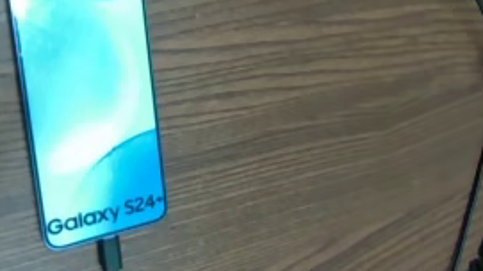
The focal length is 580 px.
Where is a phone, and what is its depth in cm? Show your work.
Position in the image: (75, 0)
Opposite edges: (24, 107), (153, 93)
Apparent size = √((153 − 24)² + (107 − 93)²) = 130 px
True size ≈ 7.3 cm
Distance = focal length × true size / apparent size = 580 × 7.3 / 130 = 32.6 cm
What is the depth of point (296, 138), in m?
0.405
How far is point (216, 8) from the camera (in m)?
0.367
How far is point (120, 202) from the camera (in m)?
0.338
